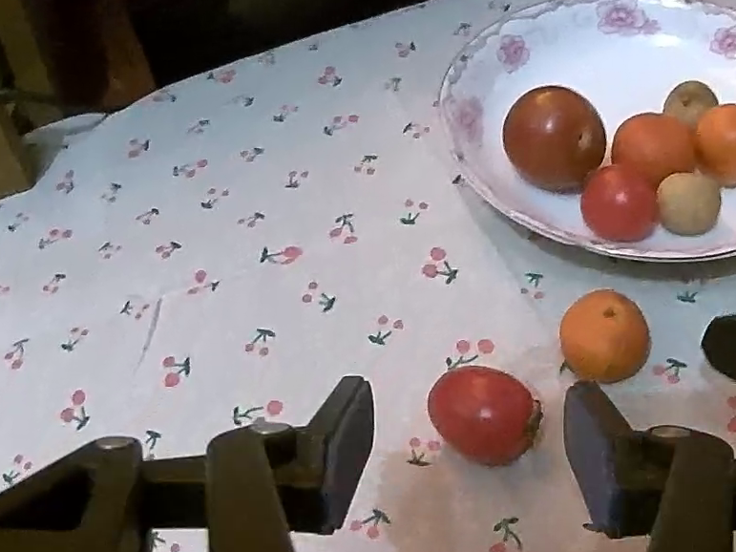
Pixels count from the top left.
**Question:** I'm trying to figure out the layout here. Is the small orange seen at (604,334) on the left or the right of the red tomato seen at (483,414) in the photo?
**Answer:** right

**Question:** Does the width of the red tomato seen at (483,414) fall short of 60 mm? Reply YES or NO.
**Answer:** YES.

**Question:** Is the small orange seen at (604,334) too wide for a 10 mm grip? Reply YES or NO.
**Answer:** YES.

